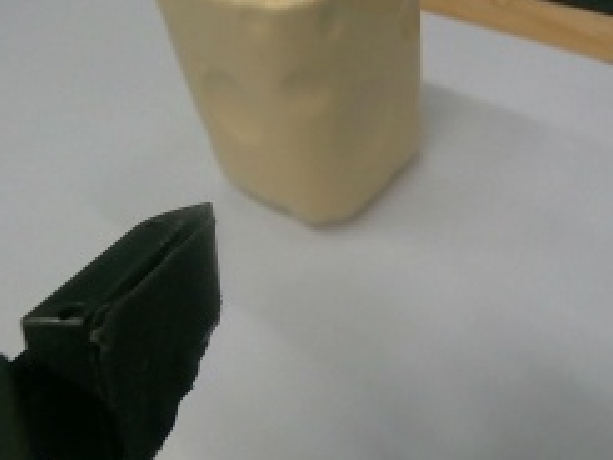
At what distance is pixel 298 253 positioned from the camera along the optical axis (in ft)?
0.812

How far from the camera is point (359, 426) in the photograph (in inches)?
7.50

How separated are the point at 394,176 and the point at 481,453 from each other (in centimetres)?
13.0

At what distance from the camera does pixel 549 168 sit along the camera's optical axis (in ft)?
0.841

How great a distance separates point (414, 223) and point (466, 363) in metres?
0.073

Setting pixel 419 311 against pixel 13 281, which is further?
pixel 13 281

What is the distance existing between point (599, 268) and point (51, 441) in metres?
0.208

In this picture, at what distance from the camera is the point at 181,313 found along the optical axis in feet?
0.273

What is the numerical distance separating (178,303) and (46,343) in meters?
0.019

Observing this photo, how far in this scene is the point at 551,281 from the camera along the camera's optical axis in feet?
0.699

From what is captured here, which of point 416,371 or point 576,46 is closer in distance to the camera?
point 416,371

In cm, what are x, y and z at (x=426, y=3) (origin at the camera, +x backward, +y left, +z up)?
(-42.9, -9.8, 18.6)

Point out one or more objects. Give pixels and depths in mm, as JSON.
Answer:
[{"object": "cream cup", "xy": [291, 61], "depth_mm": 183}]

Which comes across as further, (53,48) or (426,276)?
(53,48)

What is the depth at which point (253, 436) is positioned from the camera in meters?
0.196

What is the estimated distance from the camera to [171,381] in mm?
82

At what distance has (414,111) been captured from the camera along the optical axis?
9.66 inches

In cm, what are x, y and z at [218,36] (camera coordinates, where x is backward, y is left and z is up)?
(-19.4, 3.0, 6.8)
